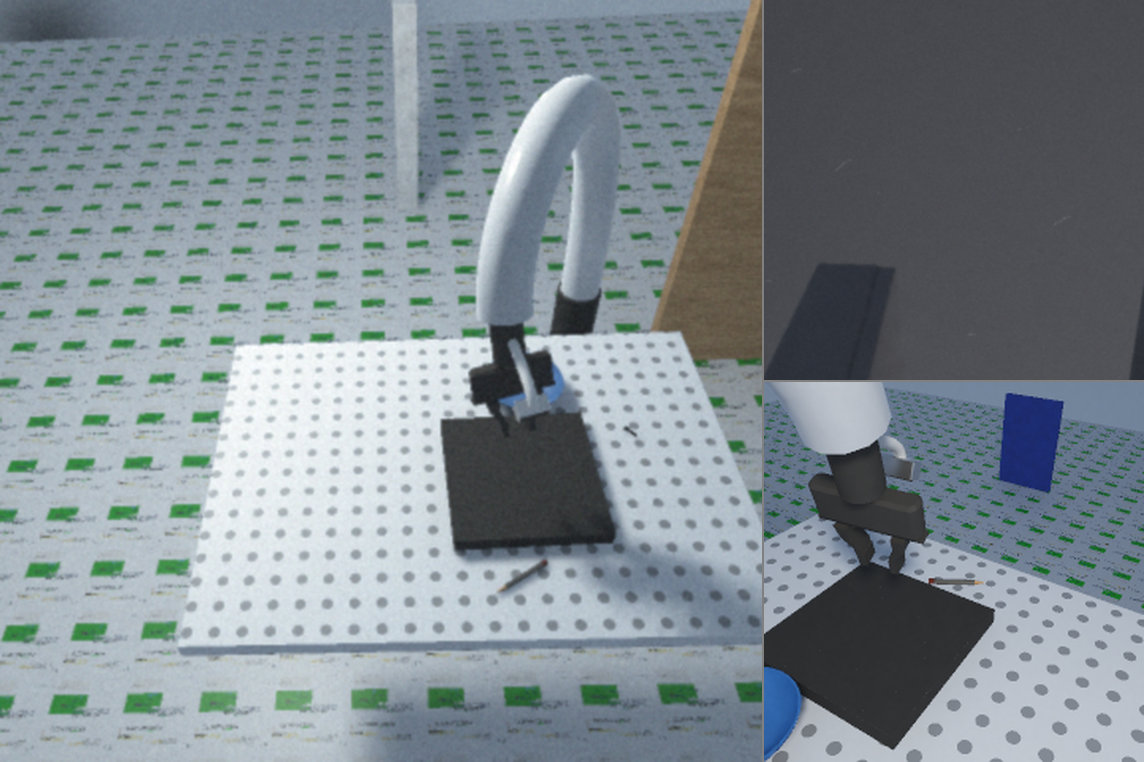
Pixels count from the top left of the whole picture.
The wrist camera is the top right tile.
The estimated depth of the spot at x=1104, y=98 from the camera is 8.0 inches.
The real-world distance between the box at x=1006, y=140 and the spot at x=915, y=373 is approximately 3.1 inches.
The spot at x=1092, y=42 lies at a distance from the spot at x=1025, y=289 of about 2.8 inches.
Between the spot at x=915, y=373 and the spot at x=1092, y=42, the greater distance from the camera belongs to the spot at x=915, y=373.
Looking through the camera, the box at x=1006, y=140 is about 8.2 inches away.
